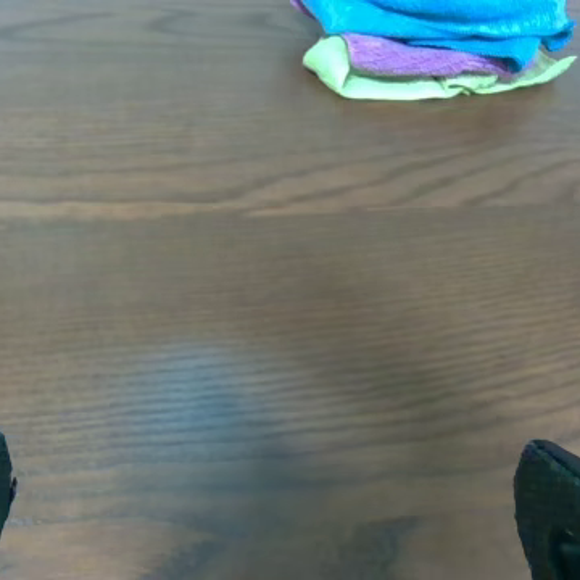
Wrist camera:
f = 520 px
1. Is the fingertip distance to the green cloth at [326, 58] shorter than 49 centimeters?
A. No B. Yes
B
